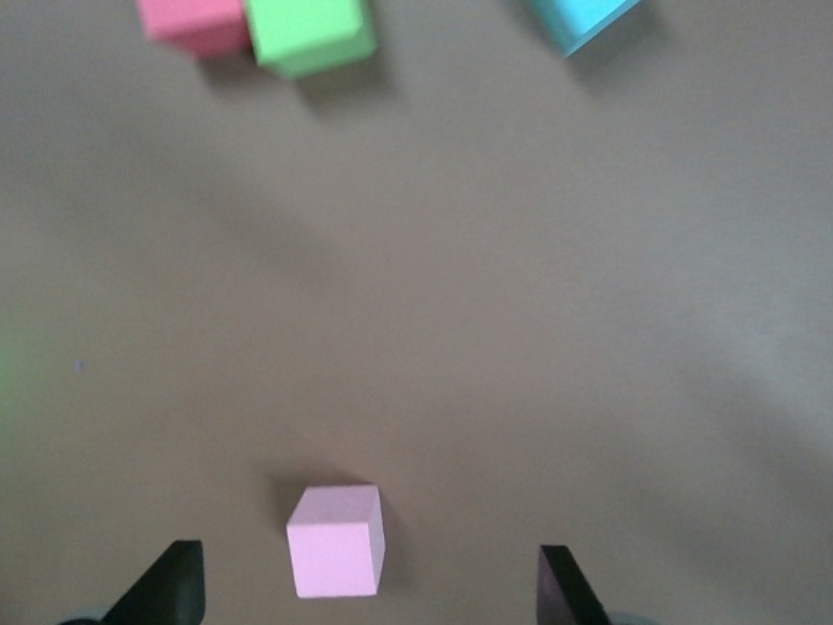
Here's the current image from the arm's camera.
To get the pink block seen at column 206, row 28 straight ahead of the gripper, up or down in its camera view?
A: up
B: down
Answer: A
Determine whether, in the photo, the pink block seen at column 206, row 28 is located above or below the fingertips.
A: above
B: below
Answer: A
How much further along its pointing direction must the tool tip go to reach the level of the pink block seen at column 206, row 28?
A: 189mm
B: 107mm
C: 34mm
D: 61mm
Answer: A
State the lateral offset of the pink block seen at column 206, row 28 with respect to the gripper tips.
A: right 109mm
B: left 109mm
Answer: B
